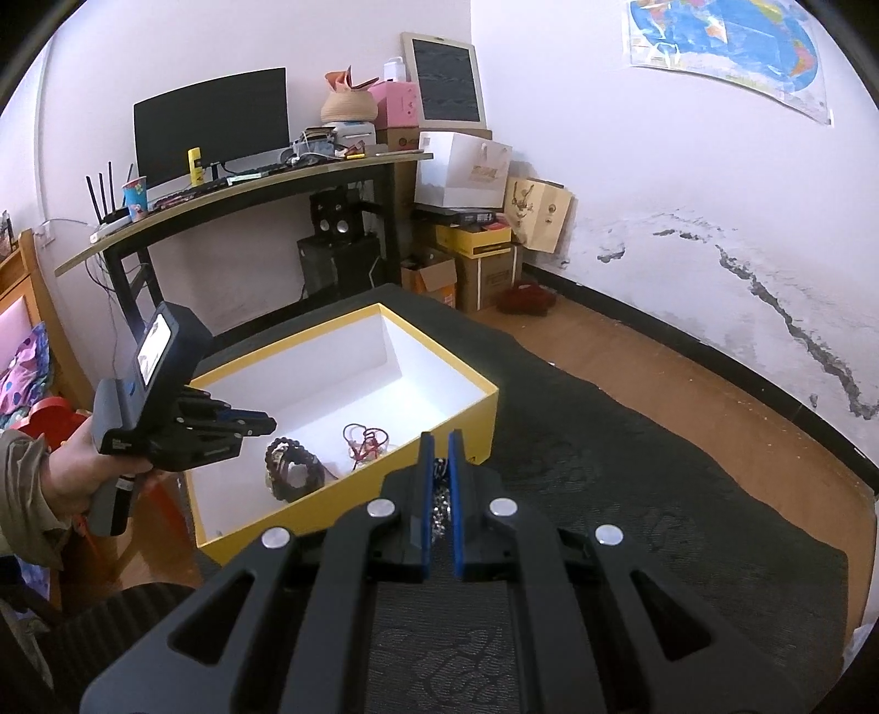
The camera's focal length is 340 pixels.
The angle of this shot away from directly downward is 54 degrees.
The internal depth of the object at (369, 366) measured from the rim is 0.105m.
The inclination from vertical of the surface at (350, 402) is 87 degrees.
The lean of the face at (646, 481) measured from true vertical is 90 degrees.
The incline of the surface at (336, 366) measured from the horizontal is 90 degrees.
